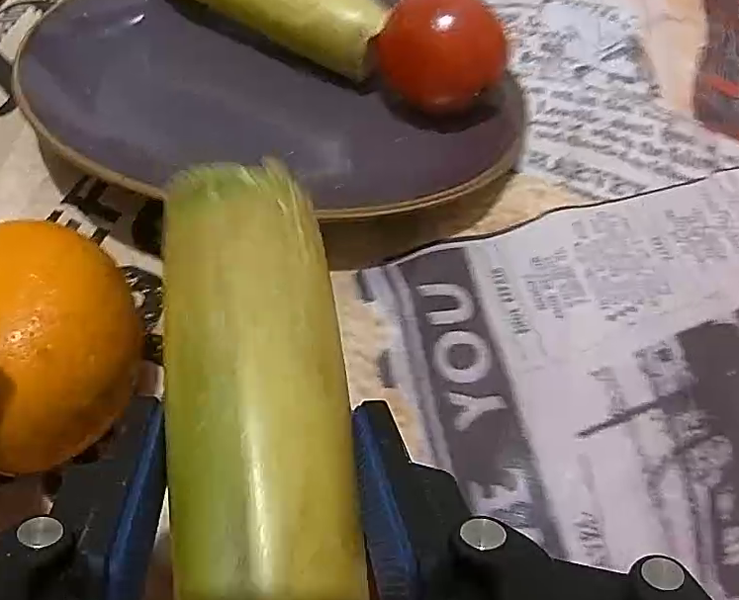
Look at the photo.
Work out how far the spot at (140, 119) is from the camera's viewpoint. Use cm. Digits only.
19.8
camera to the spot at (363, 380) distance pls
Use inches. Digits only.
6.3
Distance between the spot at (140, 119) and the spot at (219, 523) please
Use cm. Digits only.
15.8
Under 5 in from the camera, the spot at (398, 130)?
no
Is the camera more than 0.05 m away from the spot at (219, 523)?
yes
